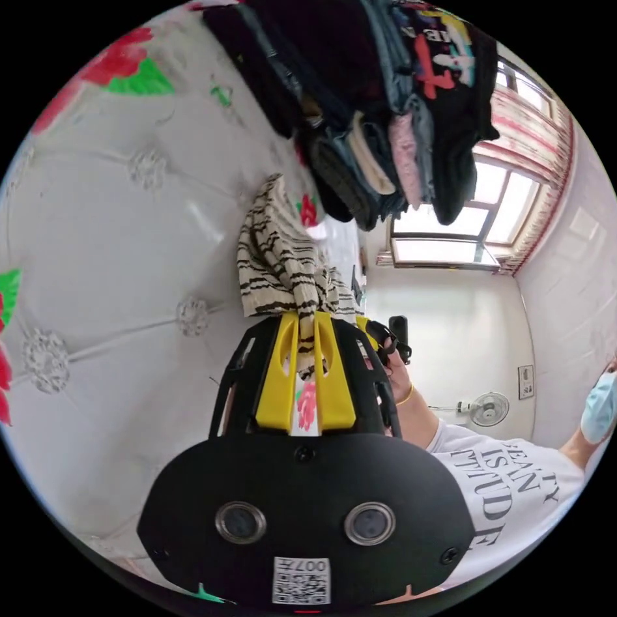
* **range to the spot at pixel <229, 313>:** 15.7 cm
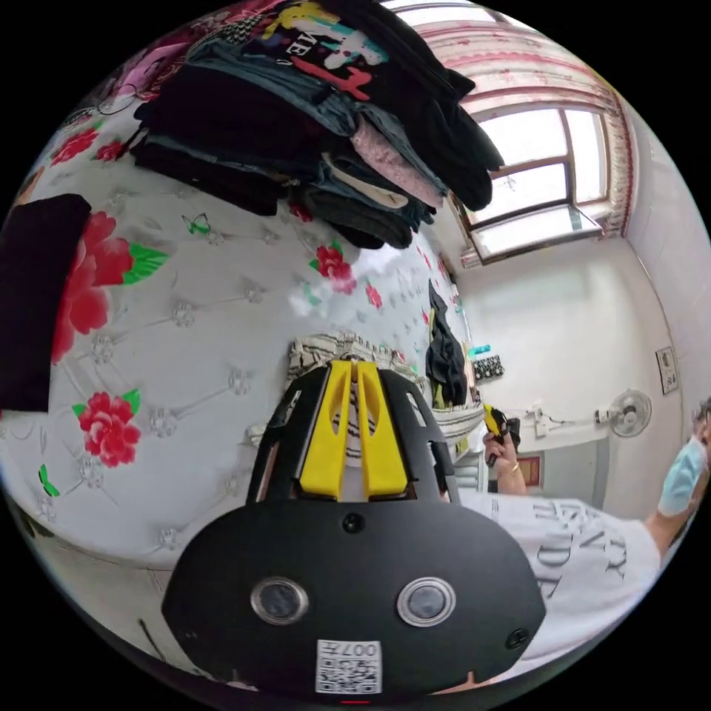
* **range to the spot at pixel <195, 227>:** 20.7 cm
